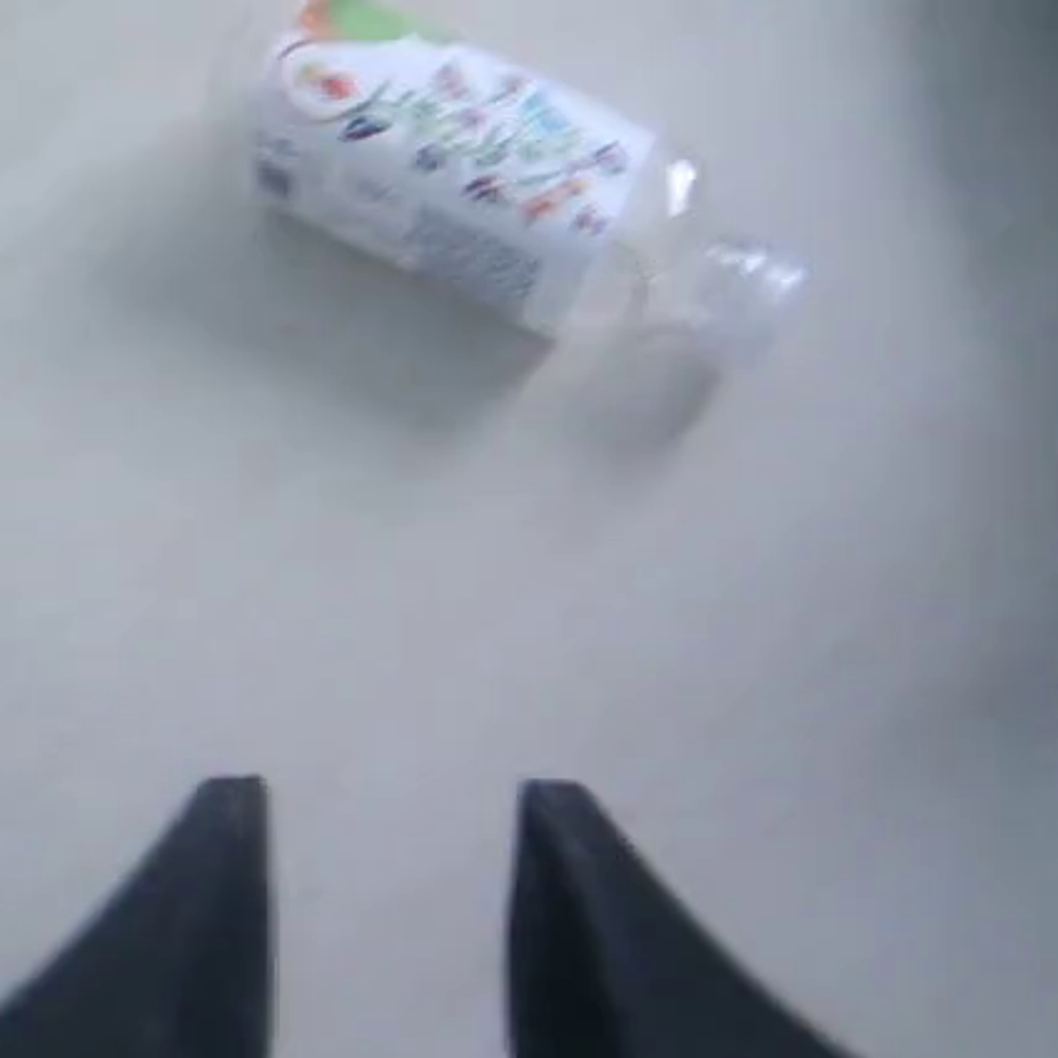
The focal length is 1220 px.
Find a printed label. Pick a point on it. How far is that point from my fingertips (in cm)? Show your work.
Where the fingertips would meet: at (409, 870), depth ≈ 12.0 cm
Printed label: at (410, 143), depth ≈ 34.8 cm
Ahead = object depth - fingertip depth = 34.8 - 12.0 = 22.8 cm
Right of the fingertips ≈ 0.4 cm
Down from the fingertips ≈ -14.5 cm
Total distance = sqrt(ahead^2 + right^2 + down^2) = sqrt(22.8^2 + 0.4^2 + (-14.5)^2) = 27.0 cm
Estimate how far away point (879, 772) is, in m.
0.368
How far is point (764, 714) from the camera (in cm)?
37.2
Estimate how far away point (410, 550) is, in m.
0.384
